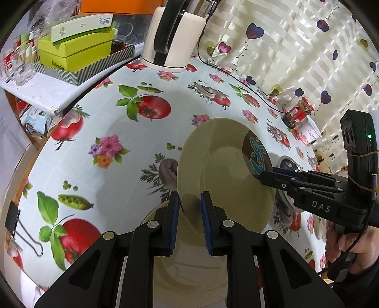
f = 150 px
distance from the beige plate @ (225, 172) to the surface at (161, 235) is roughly 10.0 cm
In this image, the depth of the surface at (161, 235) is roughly 7.1 cm.
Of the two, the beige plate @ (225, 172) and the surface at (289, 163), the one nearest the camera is the beige plate @ (225, 172).
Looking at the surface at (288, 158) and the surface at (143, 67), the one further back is the surface at (143, 67).
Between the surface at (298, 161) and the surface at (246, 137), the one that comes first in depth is the surface at (246, 137).
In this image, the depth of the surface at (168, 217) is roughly 8.3 cm.
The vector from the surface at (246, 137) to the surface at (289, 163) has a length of 17.9 cm.
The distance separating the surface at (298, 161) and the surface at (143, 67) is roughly 52.6 cm.
